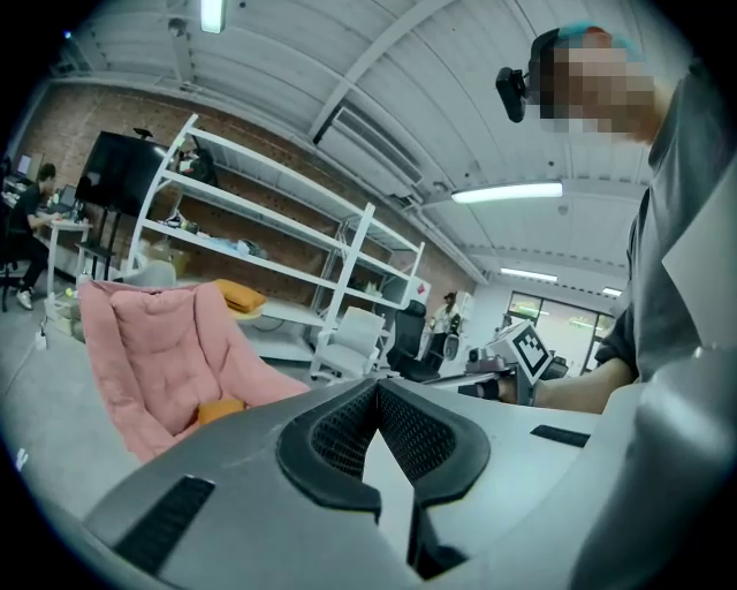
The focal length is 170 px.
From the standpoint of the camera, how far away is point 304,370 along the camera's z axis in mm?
1812

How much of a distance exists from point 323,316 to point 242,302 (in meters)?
1.148

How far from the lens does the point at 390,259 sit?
10.028 ft

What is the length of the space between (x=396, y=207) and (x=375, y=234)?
2.514 feet

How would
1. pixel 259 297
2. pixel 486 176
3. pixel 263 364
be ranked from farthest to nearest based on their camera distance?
pixel 486 176 → pixel 259 297 → pixel 263 364

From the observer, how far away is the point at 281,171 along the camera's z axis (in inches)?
49.69

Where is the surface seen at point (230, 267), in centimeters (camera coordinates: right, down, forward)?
(-165.6, -31.1, 169.4)

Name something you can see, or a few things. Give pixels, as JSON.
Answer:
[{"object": "orange cushion", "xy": [219, 409]}]

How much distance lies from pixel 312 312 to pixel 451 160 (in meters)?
2.556

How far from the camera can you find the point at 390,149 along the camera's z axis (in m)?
1.677

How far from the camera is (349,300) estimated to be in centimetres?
267.8

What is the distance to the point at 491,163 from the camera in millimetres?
1478

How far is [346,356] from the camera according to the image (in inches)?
66.30

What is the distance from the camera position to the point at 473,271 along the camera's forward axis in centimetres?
434.2

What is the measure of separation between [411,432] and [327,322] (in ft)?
6.120

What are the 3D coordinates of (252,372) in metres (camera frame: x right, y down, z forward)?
(-0.523, 0.342, 0.635)

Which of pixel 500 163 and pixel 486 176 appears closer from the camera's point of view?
pixel 500 163

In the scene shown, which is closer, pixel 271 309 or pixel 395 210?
pixel 271 309
